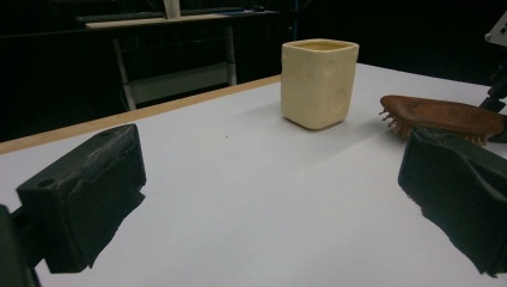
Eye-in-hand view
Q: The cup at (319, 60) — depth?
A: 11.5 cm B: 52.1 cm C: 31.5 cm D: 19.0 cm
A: C: 31.5 cm
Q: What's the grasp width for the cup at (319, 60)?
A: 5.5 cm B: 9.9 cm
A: B: 9.9 cm
